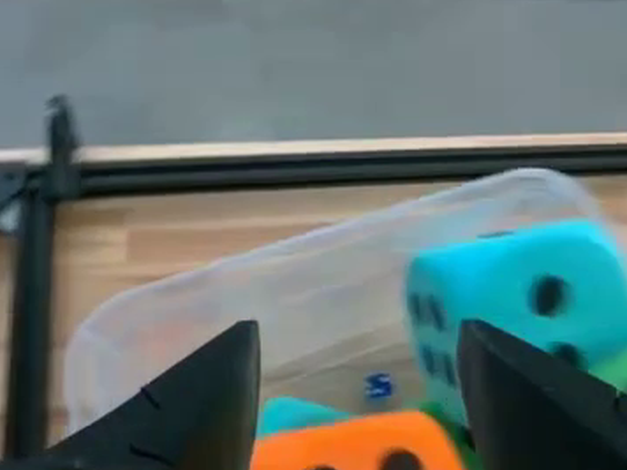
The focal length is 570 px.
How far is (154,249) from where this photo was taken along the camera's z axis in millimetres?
394

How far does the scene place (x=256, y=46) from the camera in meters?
1.570

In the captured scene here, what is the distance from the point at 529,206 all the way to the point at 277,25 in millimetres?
1467

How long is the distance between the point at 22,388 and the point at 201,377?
30.5 centimetres

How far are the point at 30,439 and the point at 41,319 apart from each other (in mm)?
71

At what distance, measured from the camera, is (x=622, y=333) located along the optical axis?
228 millimetres

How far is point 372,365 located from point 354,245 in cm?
8.7

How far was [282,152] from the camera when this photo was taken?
42.4cm

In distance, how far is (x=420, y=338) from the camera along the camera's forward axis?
285mm

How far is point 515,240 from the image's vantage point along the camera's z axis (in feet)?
0.759

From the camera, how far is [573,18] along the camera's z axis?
1.841 metres

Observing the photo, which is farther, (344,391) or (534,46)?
(534,46)

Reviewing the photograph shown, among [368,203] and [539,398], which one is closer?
[539,398]

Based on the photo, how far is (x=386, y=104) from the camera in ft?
5.098

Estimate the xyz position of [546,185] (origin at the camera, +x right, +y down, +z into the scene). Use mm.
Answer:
(115, -24, 282)

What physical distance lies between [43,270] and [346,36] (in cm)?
143.6

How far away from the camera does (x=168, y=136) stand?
1.398 meters

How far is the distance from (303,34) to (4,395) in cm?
145.5

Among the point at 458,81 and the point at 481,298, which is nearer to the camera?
the point at 481,298

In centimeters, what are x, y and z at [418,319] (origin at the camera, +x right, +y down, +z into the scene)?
(5.1, 4.1, 27.8)

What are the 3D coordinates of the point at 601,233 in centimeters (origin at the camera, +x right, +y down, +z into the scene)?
(12.0, -0.1, 23.8)

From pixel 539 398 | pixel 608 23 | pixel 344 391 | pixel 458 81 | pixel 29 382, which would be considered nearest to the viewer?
pixel 539 398

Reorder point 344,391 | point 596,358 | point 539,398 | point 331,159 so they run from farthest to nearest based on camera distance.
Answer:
point 331,159
point 344,391
point 596,358
point 539,398
